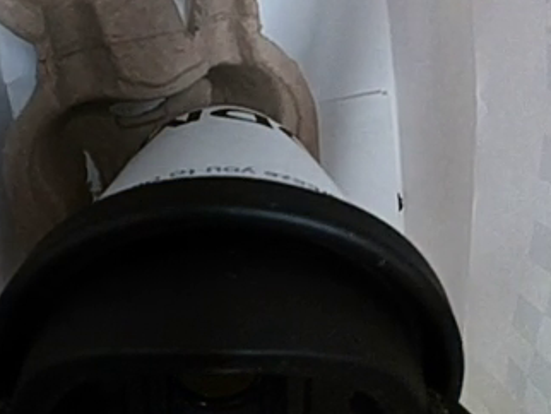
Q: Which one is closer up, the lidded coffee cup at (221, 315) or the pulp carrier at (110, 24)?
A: The lidded coffee cup.
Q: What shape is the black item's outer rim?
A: Rounded, a curved arc
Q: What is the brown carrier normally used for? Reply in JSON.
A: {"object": "brown carrier", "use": "holding and carrying drinks"}
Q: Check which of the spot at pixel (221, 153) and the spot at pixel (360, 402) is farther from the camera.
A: The spot at pixel (221, 153).
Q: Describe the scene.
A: A white cup with dark printing and a black lid fills the foreground, its lid end facing the camera. Behind it is a brown molded carrier against creased white surfaces. A faint checked pattern shows at the right.
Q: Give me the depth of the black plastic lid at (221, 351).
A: Roughly 7.4 centimeters.
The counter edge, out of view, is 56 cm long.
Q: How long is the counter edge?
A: 56 cm
